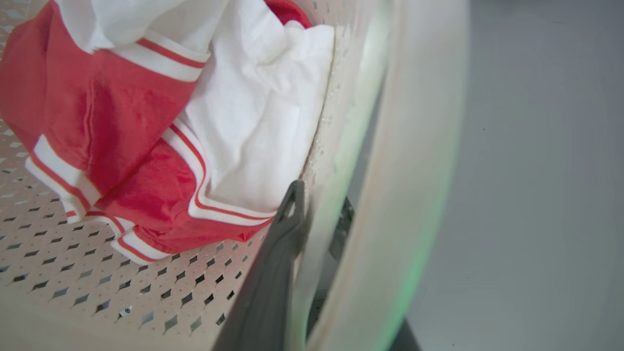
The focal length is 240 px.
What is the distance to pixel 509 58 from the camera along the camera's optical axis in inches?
14.53

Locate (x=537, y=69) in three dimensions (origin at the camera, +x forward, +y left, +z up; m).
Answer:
(0.367, -0.363, 0.167)

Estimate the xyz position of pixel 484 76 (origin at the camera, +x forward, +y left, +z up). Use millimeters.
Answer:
(373, -278, 155)

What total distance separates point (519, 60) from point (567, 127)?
13.5 cm

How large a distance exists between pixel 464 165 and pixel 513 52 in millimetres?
194

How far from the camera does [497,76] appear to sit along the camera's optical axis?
0.37 m

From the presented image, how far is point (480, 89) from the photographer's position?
1.229ft

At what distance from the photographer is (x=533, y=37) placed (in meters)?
0.36

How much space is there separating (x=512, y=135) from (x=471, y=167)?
0.09 meters

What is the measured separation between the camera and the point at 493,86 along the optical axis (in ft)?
1.23

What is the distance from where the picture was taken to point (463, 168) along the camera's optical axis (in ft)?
1.24

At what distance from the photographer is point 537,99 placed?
14.62 inches

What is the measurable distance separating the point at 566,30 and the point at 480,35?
0.14 m

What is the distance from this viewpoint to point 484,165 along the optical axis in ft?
1.24
